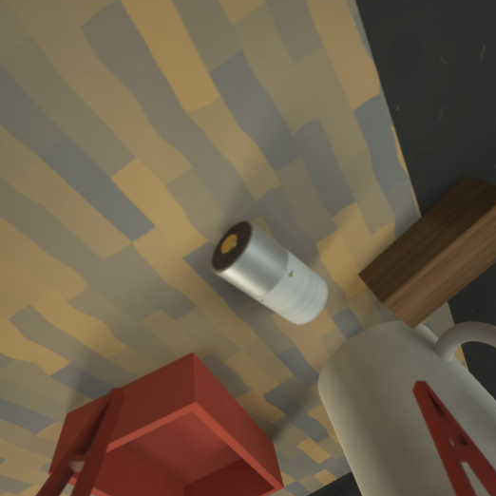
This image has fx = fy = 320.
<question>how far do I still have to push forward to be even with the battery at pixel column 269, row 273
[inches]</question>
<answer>About 1.2in, forward only.</answer>
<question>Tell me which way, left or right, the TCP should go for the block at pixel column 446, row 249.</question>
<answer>Right, as far as I can tell.</answer>
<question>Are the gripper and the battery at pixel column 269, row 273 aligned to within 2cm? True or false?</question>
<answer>False</answer>
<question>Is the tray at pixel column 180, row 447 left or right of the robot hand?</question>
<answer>Easy: left.</answer>
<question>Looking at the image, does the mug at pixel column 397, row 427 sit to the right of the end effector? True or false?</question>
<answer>True</answer>
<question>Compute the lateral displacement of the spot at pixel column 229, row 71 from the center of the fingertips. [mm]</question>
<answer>That's 13mm to the left.</answer>
